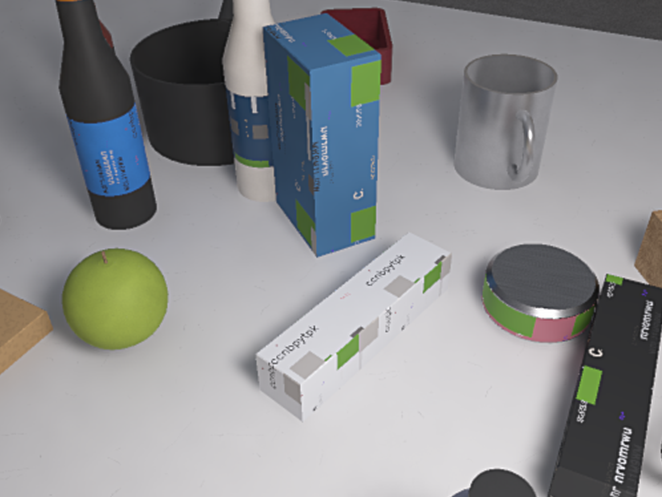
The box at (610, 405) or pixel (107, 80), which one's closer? The nearer one is the box at (610, 405).
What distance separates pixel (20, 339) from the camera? Approximately 53.3 cm.
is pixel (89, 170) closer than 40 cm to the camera Nope
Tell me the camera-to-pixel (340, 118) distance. Depth: 54.8 cm.
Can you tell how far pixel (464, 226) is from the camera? Pixel (464, 226) sits about 65.7 cm away.
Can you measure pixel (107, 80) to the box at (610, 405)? Around 44.9 cm.
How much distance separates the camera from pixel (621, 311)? Its depth is about 51.3 cm.
